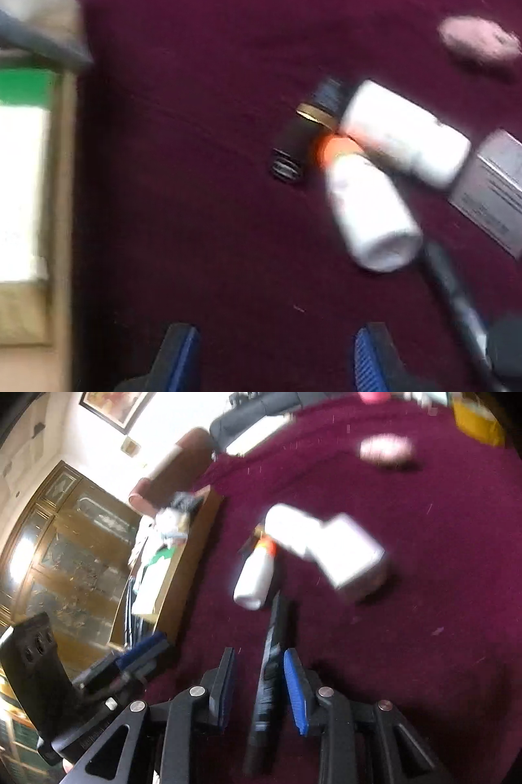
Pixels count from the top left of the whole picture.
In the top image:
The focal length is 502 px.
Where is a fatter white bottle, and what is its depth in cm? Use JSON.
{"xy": [407, 133], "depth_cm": 23.3}
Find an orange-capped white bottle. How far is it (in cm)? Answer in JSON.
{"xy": [366, 203], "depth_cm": 19.6}
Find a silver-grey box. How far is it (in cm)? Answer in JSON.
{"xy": [513, 190], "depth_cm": 20.9}
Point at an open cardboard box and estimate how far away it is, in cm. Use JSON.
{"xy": [65, 186], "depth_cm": 16.0}
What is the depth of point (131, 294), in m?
0.18
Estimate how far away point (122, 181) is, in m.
0.22
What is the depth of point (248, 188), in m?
0.23
